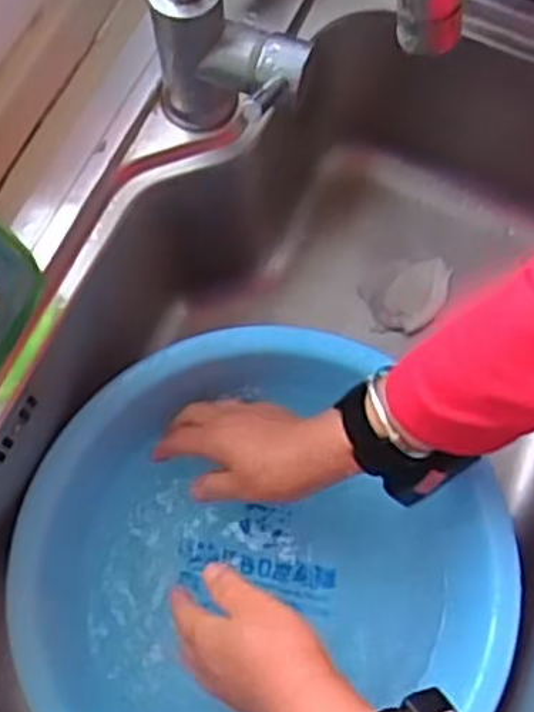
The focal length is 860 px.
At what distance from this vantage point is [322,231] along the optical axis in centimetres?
76.4

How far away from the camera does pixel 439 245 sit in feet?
2.472

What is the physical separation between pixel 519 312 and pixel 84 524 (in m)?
0.363

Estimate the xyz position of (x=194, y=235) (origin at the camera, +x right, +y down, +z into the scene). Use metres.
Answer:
(-0.061, -0.102, 0.716)

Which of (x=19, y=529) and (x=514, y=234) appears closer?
(x=19, y=529)

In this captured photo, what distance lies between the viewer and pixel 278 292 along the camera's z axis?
2.415 feet

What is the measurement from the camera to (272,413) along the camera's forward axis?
2.007ft

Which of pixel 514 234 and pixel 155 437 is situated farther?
pixel 514 234

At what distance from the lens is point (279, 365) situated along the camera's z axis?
65.2cm

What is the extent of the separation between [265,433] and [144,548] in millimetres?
150

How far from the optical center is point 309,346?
2.109 feet

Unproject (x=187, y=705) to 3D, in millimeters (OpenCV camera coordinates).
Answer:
(-55, 243, 620)

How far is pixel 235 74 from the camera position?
1.676ft

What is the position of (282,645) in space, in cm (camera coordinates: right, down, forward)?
(0.9, 15.6, 47.6)

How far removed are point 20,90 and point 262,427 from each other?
0.907 ft

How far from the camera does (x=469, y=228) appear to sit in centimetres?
74.4

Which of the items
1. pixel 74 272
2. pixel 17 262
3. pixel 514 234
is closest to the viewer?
pixel 17 262

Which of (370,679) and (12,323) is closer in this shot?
(12,323)

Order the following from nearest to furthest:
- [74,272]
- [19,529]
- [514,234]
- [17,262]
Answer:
1. [17,262]
2. [74,272]
3. [19,529]
4. [514,234]

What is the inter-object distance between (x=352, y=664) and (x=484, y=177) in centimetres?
41.1

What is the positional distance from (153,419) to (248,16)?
0.305 meters

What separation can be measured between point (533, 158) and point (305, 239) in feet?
0.685

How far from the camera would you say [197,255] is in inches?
28.92
